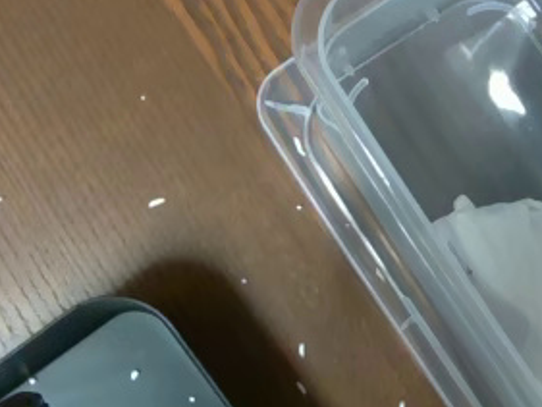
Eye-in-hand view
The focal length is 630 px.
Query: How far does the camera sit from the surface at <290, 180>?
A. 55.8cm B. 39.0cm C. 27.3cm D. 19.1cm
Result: C. 27.3cm
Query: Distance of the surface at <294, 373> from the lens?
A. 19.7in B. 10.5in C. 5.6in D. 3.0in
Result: B. 10.5in
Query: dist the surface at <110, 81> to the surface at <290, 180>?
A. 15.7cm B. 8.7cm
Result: B. 8.7cm
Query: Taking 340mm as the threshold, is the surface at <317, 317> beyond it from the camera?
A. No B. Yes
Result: A. No
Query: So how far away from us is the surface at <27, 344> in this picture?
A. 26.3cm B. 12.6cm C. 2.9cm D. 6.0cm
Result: A. 26.3cm
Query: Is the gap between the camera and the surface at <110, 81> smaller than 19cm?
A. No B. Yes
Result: A. No
